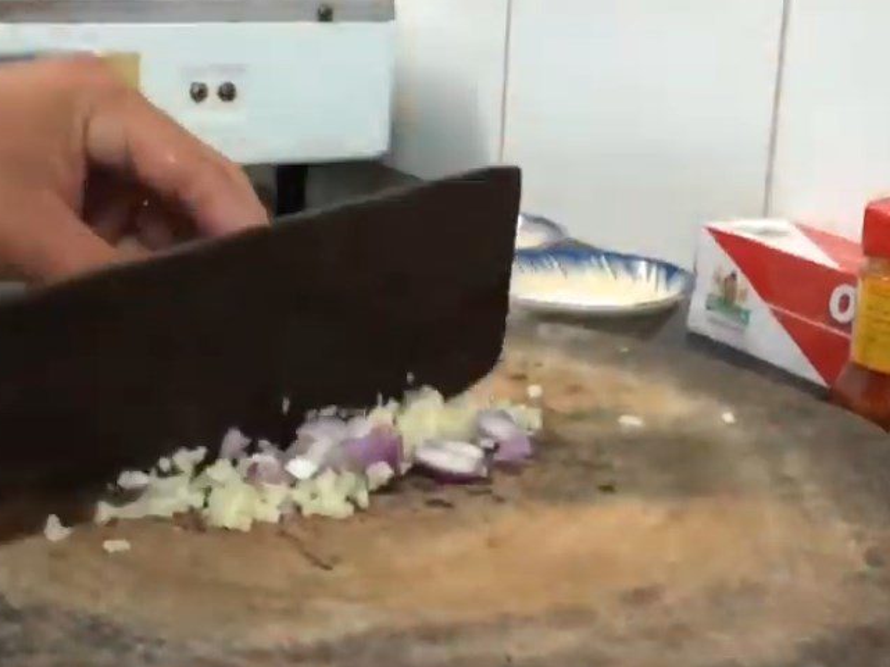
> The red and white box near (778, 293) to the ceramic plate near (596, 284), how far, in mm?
I'd say 106 millimeters.
